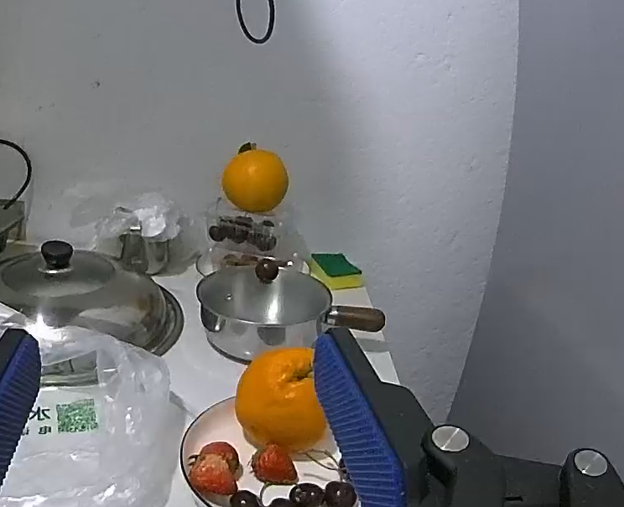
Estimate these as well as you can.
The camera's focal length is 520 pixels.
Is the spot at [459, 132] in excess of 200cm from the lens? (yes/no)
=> no
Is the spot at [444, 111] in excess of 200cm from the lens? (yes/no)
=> no
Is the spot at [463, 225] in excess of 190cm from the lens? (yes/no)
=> no
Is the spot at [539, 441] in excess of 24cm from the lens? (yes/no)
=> yes
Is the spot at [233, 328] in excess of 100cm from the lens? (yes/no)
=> no
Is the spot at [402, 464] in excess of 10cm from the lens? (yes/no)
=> no
